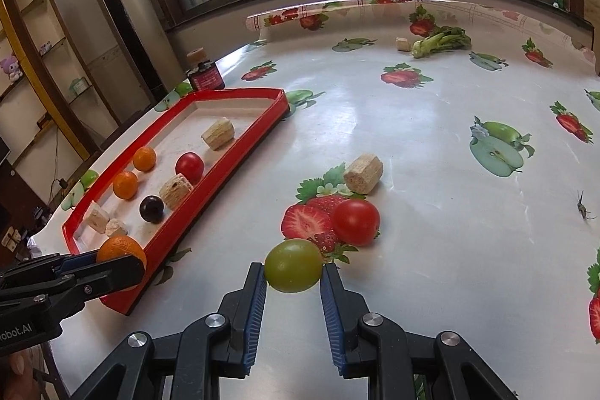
Depth to the beige chunk, please. (in cm)
19.1
From this vantage point, how far off is the green fruit, in cm?
11.4
For my lab report, what is the width of the green fruit, in cm?
2.7
Give me the width of the beige chunk, please. (in cm)
3.4
Please report the distance between the lens and the tablecloth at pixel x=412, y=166. (in cm)
20.9
What depth does the camera see the loose tomato at, in cm?
16.2
